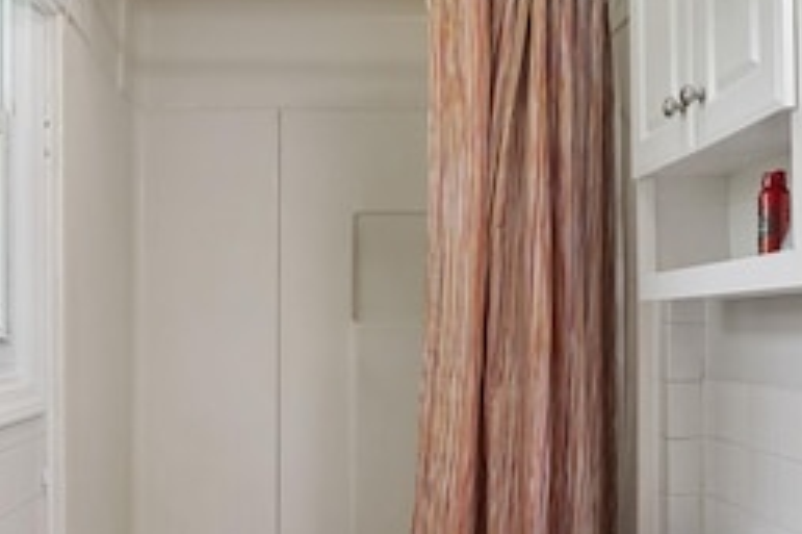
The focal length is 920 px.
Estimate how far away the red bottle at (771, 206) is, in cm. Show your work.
Edges: (773, 169), (773, 253)
Actual size ~ 12.2 cm
Size in pixels = 253 - 169 = 84 px
Distance = focal length * actual size / size in pixels = 920 * 12.2 / 84 = 133.6 cm
